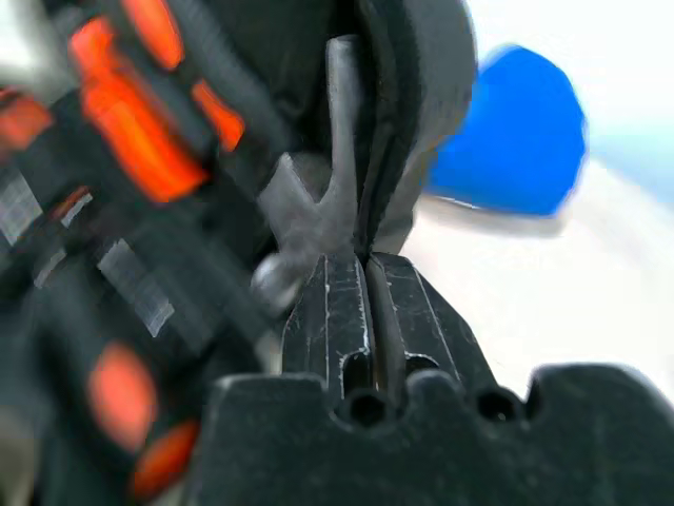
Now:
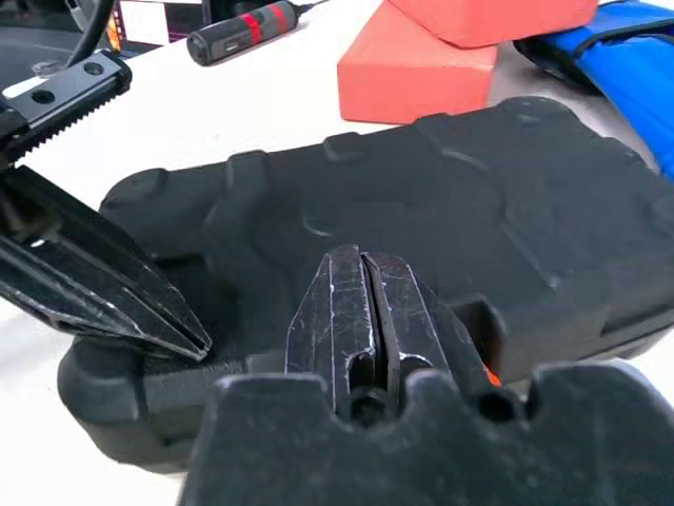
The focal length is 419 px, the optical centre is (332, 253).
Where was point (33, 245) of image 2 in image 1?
out of view
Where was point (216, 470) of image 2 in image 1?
on the gripper
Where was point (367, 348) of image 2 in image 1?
on the gripper
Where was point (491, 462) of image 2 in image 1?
on the gripper
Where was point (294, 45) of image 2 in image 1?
out of view
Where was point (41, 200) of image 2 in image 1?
out of view
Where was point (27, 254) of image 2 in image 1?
out of view
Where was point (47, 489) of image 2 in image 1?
out of view
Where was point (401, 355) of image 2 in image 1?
on the gripper
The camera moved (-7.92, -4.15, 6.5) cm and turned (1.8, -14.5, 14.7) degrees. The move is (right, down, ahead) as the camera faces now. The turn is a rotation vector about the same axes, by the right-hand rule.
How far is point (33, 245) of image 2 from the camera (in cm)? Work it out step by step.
In image 1: out of view, so can't triangulate
Depth by eye ~ 11.6 cm
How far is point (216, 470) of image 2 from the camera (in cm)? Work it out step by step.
In image 1: it moves with the camera, so can't triangulate
Depth by eye ~ 4.3 cm
